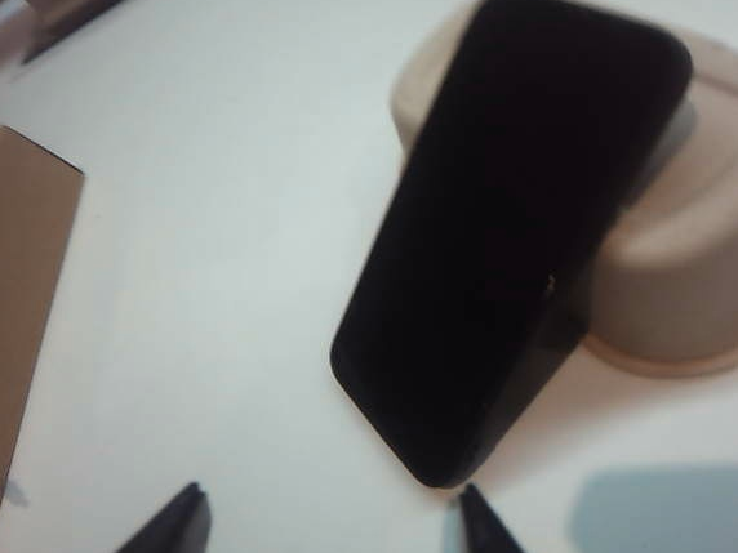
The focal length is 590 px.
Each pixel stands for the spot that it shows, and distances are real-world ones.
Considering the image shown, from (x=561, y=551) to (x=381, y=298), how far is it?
0.330ft

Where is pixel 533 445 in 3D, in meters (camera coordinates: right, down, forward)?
(0.057, 0.059, 0.202)

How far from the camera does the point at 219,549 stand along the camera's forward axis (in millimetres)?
249

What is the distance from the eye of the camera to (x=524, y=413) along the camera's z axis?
0.686 feet

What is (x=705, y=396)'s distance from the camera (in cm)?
18.2

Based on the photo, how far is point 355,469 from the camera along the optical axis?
233 mm

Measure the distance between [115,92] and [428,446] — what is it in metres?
0.435

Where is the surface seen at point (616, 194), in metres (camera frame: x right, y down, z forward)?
(0.065, -0.022, 0.154)

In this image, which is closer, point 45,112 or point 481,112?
point 481,112

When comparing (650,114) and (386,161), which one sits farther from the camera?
(386,161)

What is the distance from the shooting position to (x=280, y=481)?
0.249 m

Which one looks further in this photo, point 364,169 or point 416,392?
point 364,169

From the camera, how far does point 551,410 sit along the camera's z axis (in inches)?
8.05

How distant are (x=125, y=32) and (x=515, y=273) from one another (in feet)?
1.649

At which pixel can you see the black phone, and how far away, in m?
[511,230], 0.175 m

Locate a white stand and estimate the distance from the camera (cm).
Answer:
(703,267), 15.9 cm

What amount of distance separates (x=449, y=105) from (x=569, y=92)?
0.042 meters

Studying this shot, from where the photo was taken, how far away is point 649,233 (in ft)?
0.513

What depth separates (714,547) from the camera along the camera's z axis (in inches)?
6.46
